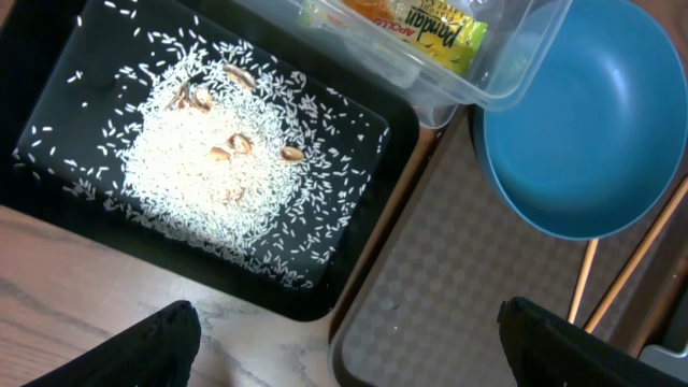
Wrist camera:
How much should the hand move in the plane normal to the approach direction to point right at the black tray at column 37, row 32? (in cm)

left: 20.7 cm, up: 6.7 cm

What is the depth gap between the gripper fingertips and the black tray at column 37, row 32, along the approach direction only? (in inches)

7.3 in

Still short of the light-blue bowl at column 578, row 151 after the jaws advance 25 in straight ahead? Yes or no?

no

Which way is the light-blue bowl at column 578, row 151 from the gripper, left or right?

right

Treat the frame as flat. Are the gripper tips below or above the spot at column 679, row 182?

below

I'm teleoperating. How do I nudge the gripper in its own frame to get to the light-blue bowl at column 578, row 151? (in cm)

right: 22.9 cm, down: 3.9 cm, forward: 25.4 cm

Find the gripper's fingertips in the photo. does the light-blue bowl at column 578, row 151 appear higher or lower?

higher

